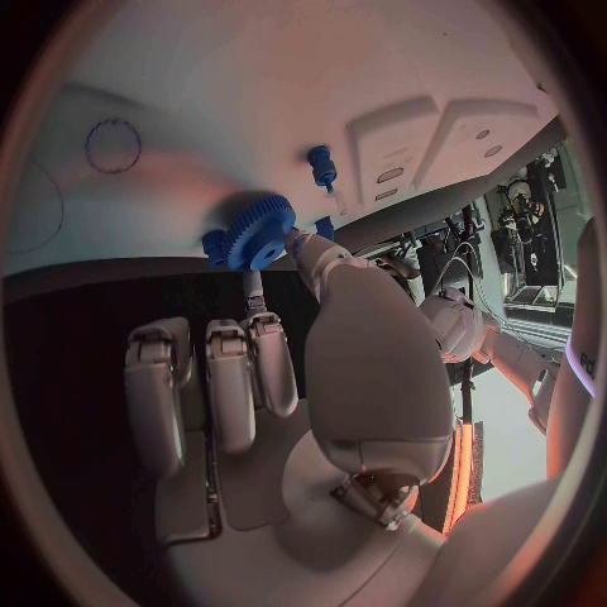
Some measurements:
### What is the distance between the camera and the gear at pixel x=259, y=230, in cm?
It's 12 centimeters away.

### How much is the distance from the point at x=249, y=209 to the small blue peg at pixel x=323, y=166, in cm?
Around 5 centimeters.

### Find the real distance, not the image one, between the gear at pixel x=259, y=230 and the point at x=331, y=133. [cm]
It's about 7 centimeters.

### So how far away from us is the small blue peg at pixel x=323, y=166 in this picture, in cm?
Roughly 9 centimeters from the viewpoint.

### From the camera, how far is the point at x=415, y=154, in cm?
I'd estimate 9 centimeters.

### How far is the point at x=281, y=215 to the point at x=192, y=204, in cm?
About 6 centimeters, straight-line.

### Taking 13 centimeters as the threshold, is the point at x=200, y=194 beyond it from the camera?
No.

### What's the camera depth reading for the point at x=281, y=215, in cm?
Estimated at 12 centimeters.

